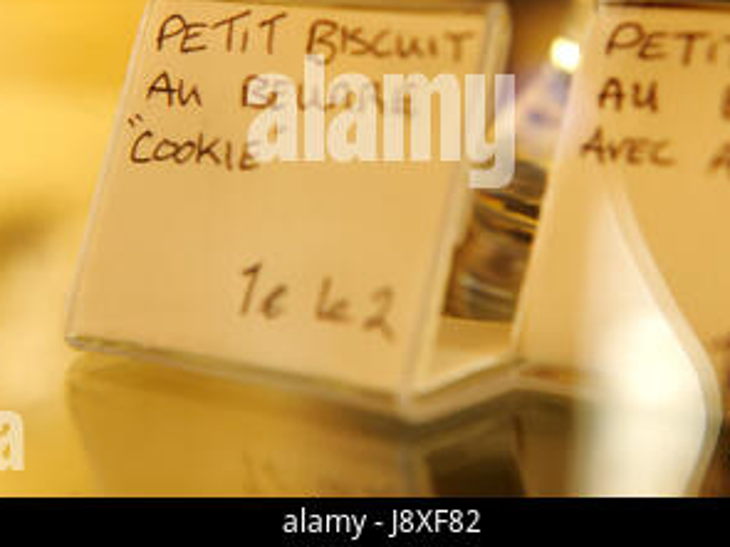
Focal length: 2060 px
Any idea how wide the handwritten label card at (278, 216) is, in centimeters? 6.6 centimetres.
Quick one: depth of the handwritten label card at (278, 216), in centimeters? 36.8 centimetres.
